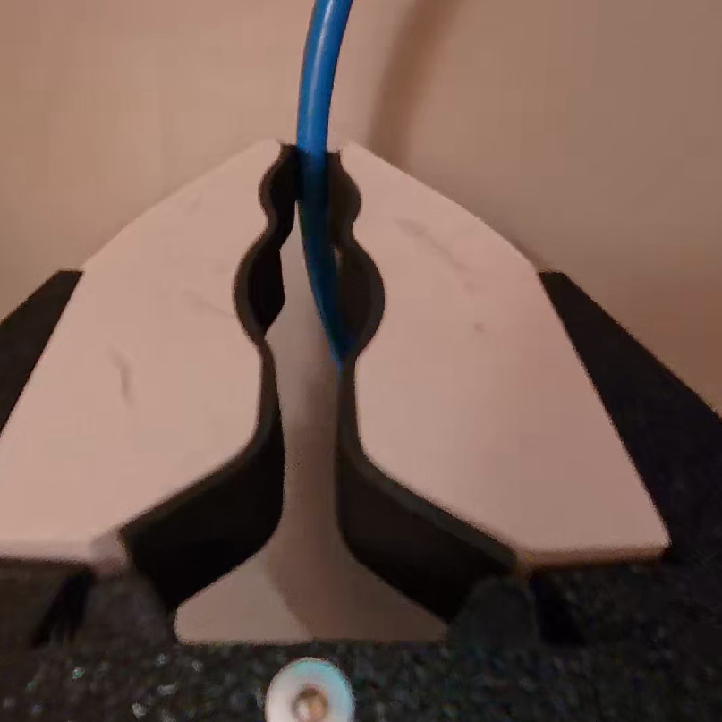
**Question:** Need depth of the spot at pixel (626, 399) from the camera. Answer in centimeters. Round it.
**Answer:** 8 centimetres

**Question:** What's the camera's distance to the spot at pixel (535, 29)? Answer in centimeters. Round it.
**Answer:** 16 centimetres

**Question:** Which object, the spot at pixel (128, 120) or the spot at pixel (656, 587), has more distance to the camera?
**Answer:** The spot at pixel (128, 120)

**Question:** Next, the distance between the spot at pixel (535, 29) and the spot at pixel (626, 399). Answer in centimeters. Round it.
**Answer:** 11 centimetres

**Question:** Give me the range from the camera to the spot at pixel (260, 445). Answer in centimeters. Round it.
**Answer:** 7 centimetres

